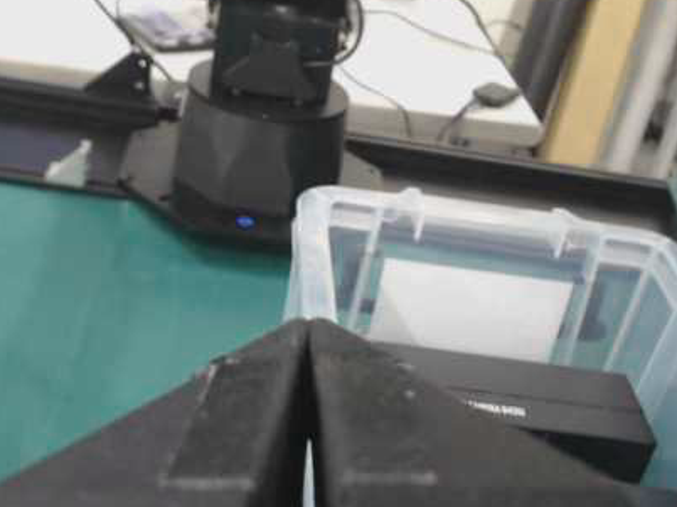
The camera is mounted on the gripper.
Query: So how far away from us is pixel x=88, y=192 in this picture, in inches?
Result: It's 30 inches away.
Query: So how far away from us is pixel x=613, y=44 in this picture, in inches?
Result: It's 85 inches away.
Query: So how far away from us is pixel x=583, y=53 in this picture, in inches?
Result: It's 85 inches away.
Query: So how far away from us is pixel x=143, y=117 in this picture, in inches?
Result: It's 34 inches away.
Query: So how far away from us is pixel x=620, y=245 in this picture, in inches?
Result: It's 20 inches away.
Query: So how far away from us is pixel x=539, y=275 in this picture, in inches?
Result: It's 20 inches away.
